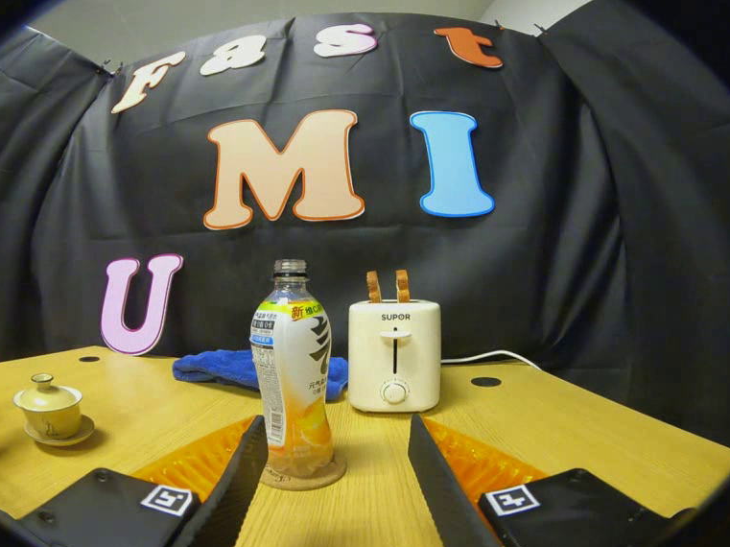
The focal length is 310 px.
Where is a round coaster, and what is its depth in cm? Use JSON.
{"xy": [332, 471], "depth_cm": 24.4}
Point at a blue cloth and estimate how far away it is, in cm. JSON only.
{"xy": [217, 366], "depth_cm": 48.5}
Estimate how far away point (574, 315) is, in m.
0.551
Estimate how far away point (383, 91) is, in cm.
64.4
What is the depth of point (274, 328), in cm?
21.3
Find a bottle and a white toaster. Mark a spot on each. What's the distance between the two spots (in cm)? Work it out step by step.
Bottle: pixel (290, 327), depth ~ 21.3 cm
White toaster: pixel (392, 327), depth ~ 38.7 cm
Difference across the image ~ 10.3 cm
Depth difference = 38.7 - 21.3 = 17.4 cm
Distance = sqrt(difference across the image**2 + depth difference**2) = sqrt(10.3**2 + 17.4**2) = 20.2 cm
